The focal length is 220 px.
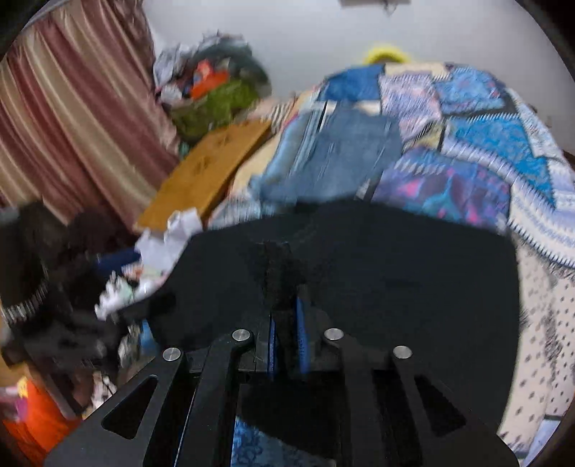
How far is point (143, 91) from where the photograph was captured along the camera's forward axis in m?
1.202

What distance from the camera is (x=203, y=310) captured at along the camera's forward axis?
8.72 inches

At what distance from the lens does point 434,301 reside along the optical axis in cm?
12.1

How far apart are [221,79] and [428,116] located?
4.401ft

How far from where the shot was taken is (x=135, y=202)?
4.183 feet

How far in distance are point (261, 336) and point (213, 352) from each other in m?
0.020

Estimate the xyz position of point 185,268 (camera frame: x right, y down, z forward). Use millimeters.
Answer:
(-150, 46, 322)

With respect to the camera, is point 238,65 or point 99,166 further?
point 238,65

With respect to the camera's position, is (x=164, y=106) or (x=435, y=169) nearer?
(x=435, y=169)

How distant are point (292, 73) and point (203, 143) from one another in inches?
38.42

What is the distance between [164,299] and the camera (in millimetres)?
133

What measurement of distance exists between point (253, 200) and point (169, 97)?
5.242ft

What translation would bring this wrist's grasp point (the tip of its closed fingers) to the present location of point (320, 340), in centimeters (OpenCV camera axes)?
(1.3, 0.2, -5.4)

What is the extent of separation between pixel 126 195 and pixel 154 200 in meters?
0.822

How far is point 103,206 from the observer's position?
3.496 ft

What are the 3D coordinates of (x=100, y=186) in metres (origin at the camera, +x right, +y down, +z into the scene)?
(-1.160, -0.331, 1.038)

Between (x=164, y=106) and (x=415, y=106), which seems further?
(x=164, y=106)

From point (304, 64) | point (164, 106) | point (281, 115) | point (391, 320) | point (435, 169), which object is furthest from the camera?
point (164, 106)

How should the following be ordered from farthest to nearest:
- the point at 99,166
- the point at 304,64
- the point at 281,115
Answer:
the point at 304,64 → the point at 99,166 → the point at 281,115

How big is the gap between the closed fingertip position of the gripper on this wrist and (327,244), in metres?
0.078

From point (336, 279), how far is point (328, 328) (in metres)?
0.088

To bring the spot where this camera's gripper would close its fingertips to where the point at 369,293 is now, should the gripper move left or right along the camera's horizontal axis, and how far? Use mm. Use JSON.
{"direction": "right", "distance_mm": 61}

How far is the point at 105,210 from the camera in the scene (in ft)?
3.529

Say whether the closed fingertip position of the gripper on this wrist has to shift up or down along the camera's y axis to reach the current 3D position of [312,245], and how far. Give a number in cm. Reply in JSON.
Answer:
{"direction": "up", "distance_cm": 3.0}

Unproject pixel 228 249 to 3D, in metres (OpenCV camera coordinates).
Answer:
(-0.073, 0.014, 0.296)

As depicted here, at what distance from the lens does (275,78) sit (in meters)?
1.328

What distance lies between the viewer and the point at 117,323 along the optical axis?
9.9cm
